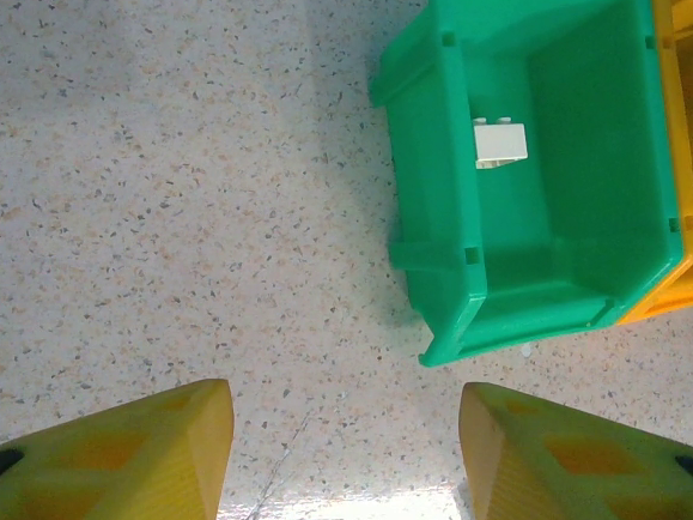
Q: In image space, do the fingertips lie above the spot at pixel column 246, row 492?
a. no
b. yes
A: b
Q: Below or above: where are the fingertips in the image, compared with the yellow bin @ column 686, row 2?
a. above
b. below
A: b
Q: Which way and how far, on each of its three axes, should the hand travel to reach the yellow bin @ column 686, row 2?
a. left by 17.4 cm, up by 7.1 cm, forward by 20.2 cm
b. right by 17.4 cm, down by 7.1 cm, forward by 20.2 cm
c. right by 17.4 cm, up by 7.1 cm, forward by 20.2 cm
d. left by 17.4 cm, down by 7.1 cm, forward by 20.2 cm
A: c
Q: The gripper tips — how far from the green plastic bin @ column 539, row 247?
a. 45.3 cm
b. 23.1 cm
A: b
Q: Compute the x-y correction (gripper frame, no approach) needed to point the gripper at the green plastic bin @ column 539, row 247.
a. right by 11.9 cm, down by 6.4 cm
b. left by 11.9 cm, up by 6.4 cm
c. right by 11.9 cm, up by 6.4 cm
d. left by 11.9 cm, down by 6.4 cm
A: a
